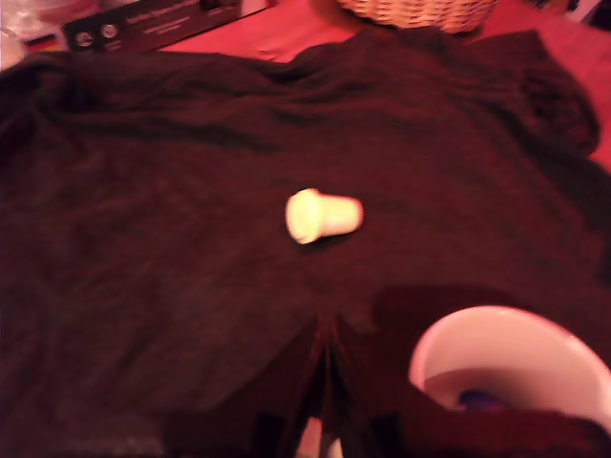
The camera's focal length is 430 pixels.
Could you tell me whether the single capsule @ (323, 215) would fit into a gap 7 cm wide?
Yes.
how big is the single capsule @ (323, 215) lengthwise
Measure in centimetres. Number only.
5.5
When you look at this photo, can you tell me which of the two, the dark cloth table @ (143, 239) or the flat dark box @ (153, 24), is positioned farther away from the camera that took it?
flat dark box
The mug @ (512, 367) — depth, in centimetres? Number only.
20.2
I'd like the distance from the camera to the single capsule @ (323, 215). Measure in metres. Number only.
0.285
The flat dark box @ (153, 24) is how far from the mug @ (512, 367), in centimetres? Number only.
43.8
